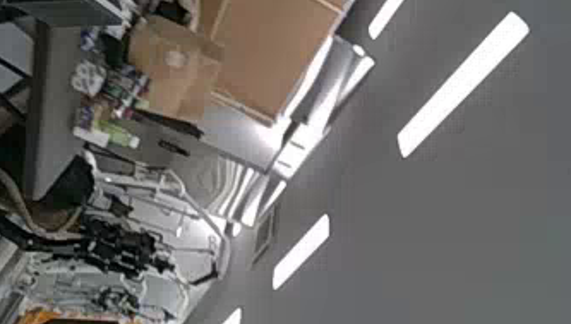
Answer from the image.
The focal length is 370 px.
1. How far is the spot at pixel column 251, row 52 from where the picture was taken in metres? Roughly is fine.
3.2 m.
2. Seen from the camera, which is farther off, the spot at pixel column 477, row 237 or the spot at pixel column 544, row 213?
The spot at pixel column 477, row 237.
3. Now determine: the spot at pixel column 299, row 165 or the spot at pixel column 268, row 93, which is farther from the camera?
The spot at pixel column 299, row 165.
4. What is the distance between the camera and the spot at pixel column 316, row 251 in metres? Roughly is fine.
3.9 m.
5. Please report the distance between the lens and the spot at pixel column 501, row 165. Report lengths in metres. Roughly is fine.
2.0 m.
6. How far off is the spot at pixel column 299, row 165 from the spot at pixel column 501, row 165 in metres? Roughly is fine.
2.8 m.
